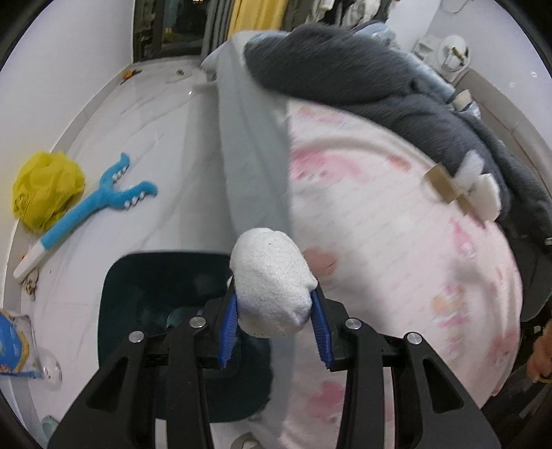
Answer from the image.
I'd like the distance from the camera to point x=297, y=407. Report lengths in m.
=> 0.13 metres.
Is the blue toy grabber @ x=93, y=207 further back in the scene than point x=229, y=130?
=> Yes.
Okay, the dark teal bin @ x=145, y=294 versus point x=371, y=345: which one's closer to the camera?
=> Point x=371, y=345.
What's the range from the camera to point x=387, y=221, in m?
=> 0.15 metres.
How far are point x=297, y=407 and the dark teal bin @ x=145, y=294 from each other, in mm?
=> 309 millimetres.
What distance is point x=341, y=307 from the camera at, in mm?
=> 91 millimetres.
